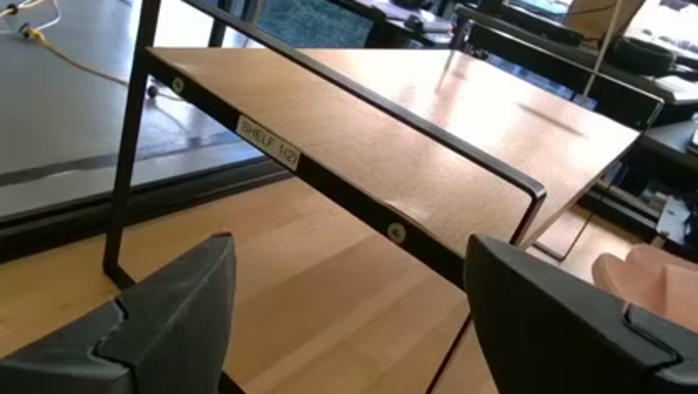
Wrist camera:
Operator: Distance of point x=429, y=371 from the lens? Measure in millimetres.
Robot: around 352mm
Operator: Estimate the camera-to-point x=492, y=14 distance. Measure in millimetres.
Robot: around 1190mm
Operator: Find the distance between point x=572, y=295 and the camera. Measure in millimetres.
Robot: around 80mm
